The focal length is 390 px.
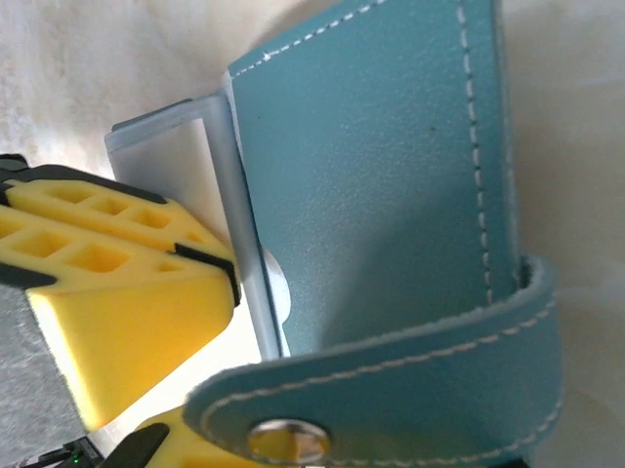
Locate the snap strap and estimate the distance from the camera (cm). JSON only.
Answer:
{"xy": [391, 390], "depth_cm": 4.6}

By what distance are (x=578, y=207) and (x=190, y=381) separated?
7.03 inches

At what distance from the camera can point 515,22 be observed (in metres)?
0.062

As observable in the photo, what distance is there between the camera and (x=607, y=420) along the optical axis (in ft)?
0.224

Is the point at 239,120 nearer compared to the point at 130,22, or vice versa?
the point at 239,120

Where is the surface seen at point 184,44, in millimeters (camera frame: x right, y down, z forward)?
(-41, -63, 123)

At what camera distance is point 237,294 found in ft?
0.329

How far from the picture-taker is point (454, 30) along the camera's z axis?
5.6 cm

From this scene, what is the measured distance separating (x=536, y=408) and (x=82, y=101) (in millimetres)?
222

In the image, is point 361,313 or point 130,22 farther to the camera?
point 130,22

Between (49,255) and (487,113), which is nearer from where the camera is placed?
(487,113)

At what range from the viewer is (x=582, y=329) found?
0.067 m

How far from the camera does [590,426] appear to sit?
71 mm

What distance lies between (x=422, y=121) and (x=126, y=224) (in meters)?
0.077

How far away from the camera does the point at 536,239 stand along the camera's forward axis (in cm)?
6.8

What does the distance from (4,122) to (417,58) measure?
1.221ft

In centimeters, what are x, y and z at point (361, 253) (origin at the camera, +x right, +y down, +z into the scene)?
(1.0, 0.3, 7.7)

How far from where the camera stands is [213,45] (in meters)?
0.113
